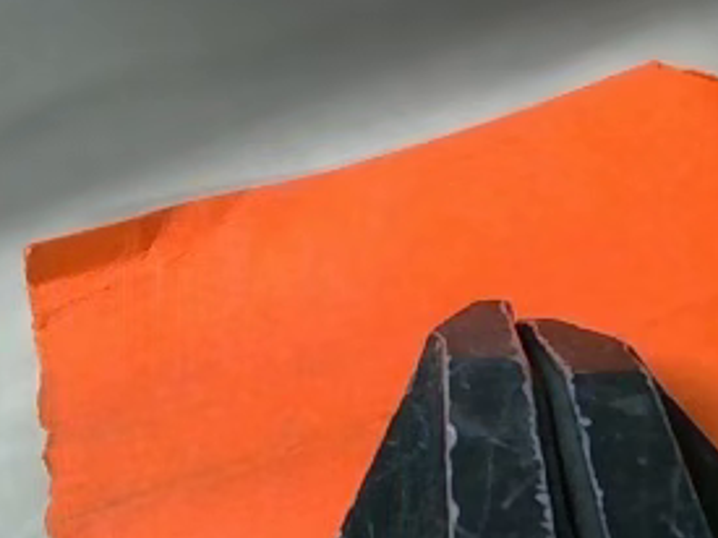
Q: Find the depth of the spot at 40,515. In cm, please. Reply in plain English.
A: It's roughly 10.8cm from the lens.
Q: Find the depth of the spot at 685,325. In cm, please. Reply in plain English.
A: It's roughly 10.8cm from the lens.
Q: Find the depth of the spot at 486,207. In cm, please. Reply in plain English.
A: It's roughly 12.1cm from the lens.
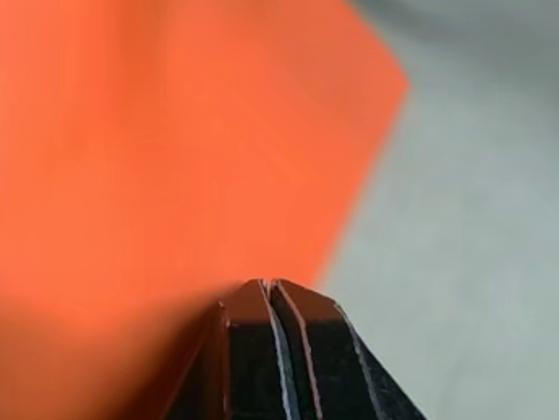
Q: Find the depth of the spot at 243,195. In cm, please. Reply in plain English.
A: It's roughly 11.0cm from the lens.
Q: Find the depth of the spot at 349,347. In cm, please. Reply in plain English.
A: It's roughly 7.2cm from the lens.
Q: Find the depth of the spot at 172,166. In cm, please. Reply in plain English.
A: It's roughly 10.5cm from the lens.
